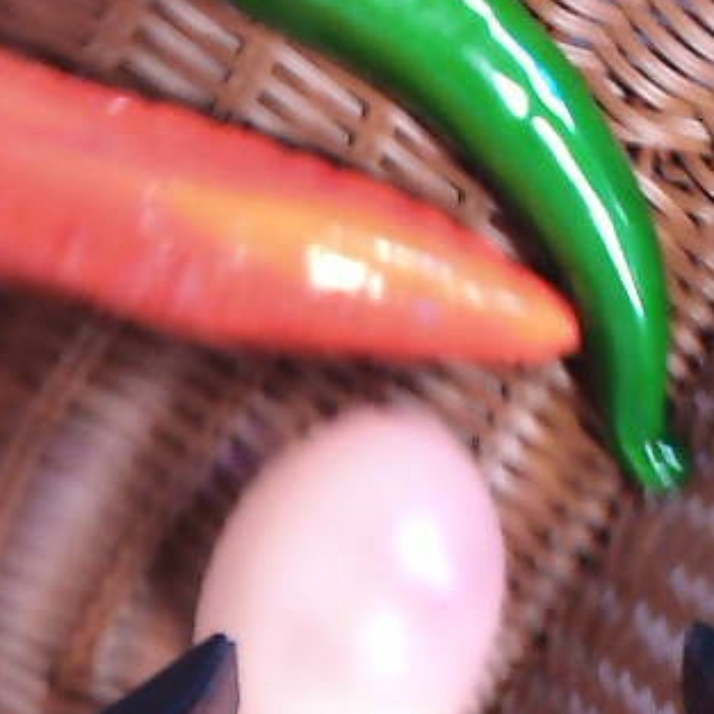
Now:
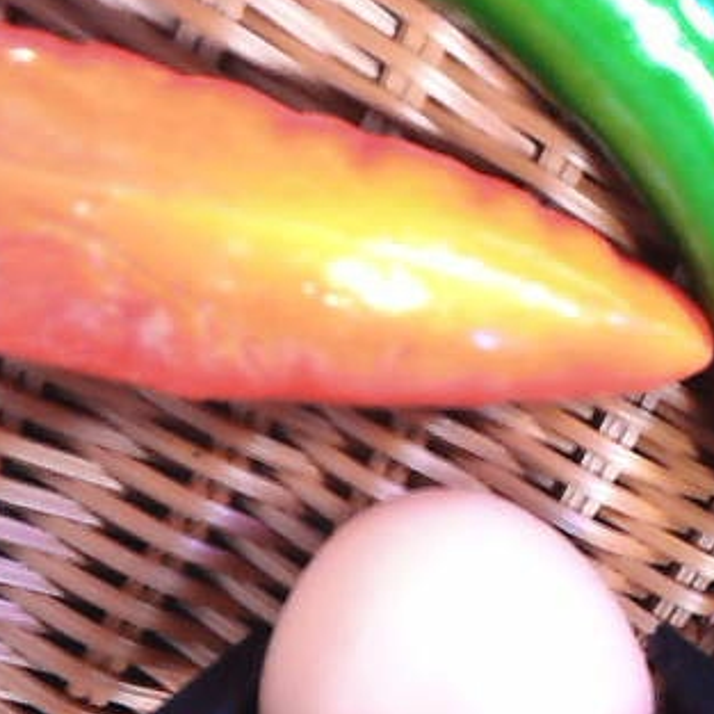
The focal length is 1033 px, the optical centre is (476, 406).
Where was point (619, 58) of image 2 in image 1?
[494, 117]
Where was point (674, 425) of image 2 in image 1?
[561, 397]
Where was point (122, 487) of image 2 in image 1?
[154, 427]
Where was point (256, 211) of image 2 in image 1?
[259, 207]
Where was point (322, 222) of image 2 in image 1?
[301, 217]
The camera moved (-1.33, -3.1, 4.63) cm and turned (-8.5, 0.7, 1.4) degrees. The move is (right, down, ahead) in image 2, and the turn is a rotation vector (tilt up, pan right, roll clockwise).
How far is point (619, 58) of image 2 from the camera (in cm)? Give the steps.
In image 1: (494, 117)
Lens distortion: small
Corrected for the turn = (494, 117) rotated by (8.5, -0.7, -1.4) degrees = (473, -57)
Disparity in x = 473 - 619 = -146 px
Pixels from centre = 473 - 476 = -3 px
Depth = (focal length × move right - pixels from centre × move ahead) / disparity = (1033 × (-1.33) - (-3) × 4.63) / (-146) = (-1373.89 - (-13.89)) / (-146) = -1360 / (-146) = 9.3 cm
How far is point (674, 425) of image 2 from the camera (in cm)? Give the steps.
In image 1: (561, 397)
Lens distortion: small
Corrected for the turn = (561, 397) rotated by (8.5, -0.7, -1.4) degrees = (547, 241)
Disparity in y = 241 - 425 = -184 px
Pixels from centre = 241 - 406 = -165 px
Depth = (focal length × move down - pixels from centre × move ahead) / disparity = (1033 × (-3.1) - (-165) × 4.63) / (-184) = (-3202.3 - (-763.95)) / (-184) = -2438.35 / (-184) = 13.3 cm
